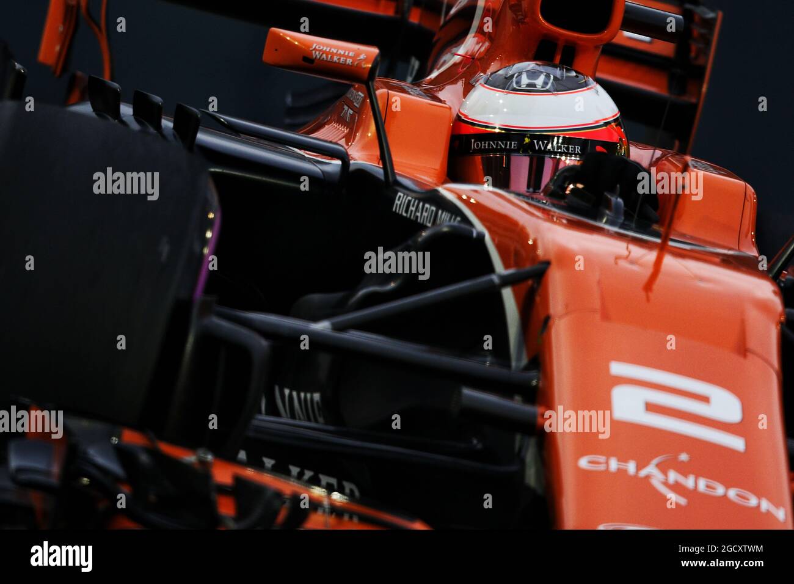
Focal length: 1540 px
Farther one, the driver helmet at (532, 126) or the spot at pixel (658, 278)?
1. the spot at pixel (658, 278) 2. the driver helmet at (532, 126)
2
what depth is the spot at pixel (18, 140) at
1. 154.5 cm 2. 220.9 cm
1
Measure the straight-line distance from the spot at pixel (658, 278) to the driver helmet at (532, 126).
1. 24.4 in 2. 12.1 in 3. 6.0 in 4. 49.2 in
1
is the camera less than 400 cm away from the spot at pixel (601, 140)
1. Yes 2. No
1
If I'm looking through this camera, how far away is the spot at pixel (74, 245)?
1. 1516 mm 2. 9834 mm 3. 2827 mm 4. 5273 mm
1
